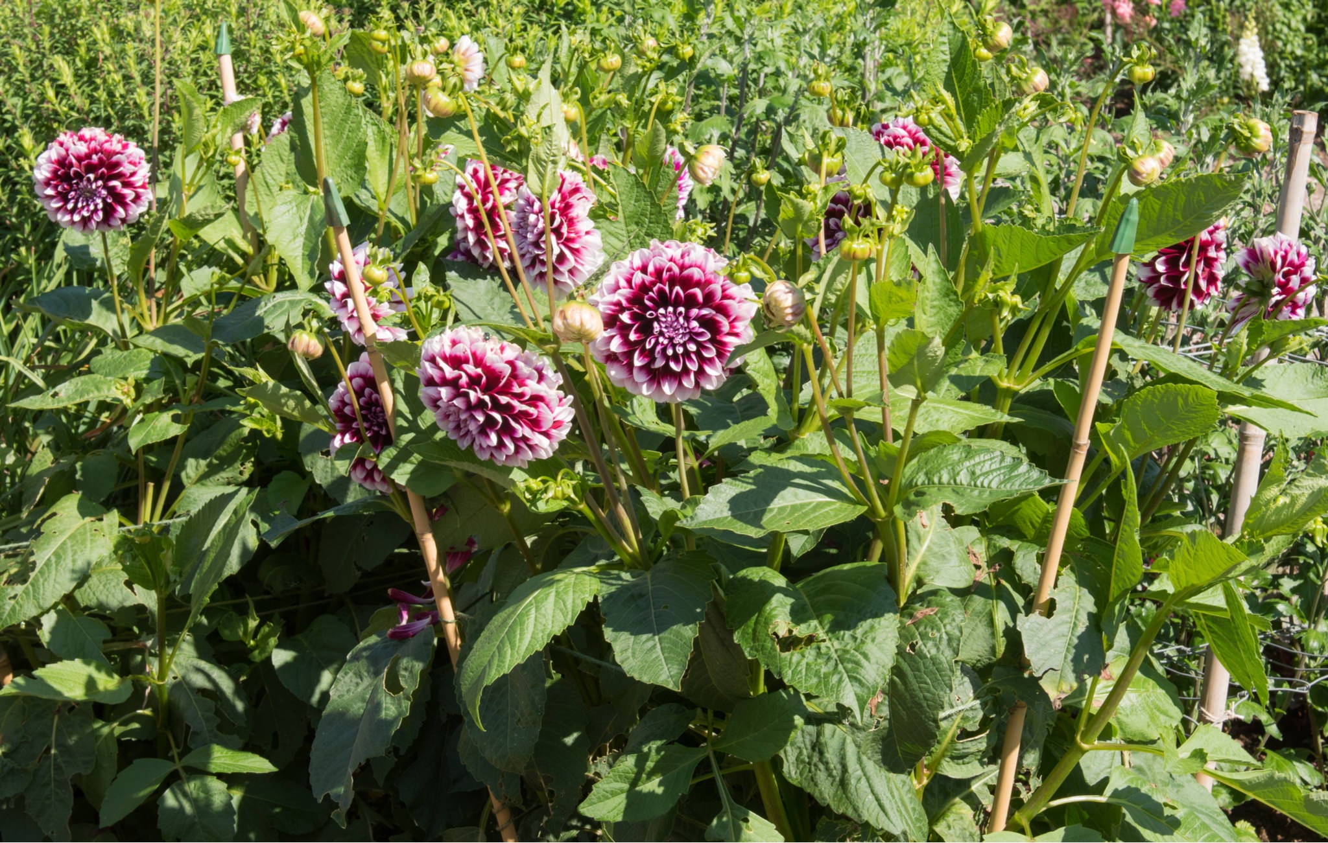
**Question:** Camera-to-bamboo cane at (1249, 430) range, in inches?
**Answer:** 50.7 in or so.

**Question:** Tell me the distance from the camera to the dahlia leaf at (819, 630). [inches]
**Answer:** I'd estimate 38.6 in.

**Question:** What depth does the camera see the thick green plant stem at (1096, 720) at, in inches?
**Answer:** 41.9 in, roughly.

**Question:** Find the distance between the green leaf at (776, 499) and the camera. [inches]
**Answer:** Somewhere near 38.2 in.

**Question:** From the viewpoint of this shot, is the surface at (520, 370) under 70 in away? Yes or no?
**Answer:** Yes.

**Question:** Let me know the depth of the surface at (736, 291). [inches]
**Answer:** It's 37.2 in away.

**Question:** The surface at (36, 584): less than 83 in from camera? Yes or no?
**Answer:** Yes.

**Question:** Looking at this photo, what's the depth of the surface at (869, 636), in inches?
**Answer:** 38.0 in.

